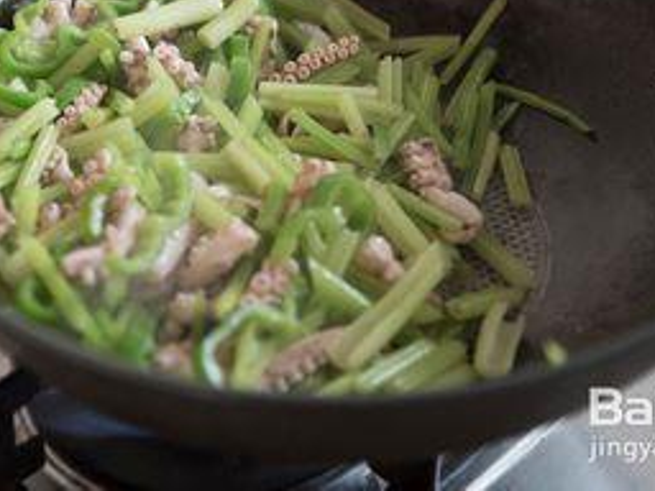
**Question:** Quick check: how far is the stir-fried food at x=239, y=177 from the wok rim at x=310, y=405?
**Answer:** about 15.8 cm

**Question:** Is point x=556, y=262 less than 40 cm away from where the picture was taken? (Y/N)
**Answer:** N

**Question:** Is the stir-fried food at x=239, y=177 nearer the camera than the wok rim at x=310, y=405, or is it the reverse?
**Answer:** the wok rim

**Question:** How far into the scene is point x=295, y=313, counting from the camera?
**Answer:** about 73.3 cm

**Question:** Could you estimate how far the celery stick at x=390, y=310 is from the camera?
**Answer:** about 73.3 cm

